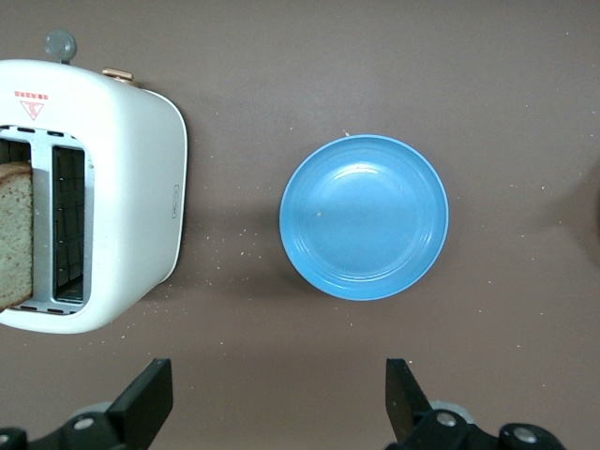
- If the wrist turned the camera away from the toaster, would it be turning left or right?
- right
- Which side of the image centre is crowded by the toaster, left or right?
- left
